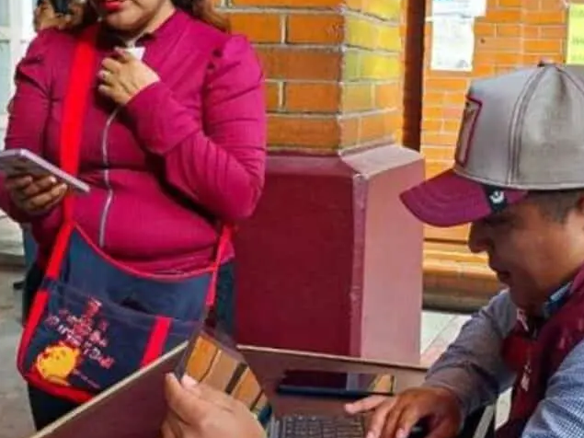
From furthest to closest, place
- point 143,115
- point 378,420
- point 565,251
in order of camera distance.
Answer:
point 143,115 > point 378,420 > point 565,251

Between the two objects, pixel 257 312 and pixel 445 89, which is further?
pixel 445 89

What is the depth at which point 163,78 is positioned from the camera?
1840 millimetres

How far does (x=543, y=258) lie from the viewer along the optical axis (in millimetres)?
1094

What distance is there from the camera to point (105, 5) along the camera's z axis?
71.2 inches

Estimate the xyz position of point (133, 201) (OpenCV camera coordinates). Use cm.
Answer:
(-26, -3, 180)

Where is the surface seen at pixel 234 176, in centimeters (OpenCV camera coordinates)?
(-9, -7, 179)

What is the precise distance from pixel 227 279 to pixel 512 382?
0.60 m

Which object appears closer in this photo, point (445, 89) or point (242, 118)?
point (242, 118)

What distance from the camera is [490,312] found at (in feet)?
5.22

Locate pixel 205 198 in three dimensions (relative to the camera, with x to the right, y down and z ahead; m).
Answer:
(-0.14, -0.03, 1.78)

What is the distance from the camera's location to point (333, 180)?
239 cm

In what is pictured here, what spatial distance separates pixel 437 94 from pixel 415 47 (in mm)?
297

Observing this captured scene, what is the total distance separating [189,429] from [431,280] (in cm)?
423

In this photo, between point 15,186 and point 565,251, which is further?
point 15,186

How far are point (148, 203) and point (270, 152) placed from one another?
74 centimetres

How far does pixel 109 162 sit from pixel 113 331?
28 cm

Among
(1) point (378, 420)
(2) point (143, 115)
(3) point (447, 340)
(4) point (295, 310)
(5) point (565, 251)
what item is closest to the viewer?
(5) point (565, 251)

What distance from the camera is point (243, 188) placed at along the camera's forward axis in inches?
70.9

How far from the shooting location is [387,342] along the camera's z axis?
2694mm

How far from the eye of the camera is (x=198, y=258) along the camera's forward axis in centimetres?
184

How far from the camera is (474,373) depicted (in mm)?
1492

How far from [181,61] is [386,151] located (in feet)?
3.36
